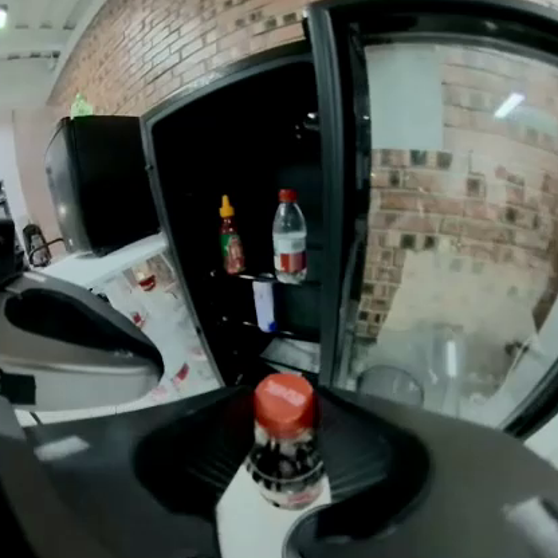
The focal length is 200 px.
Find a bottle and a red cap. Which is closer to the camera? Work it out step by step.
Bottle: at (290, 228), depth ≈ 36.0 cm
Red cap: at (285, 396), depth ≈ 9.1 cm
Comparison: 9.1 < 36.0
Closer: red cap
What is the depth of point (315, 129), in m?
0.228
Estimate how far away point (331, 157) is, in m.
0.159
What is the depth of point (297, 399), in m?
0.090
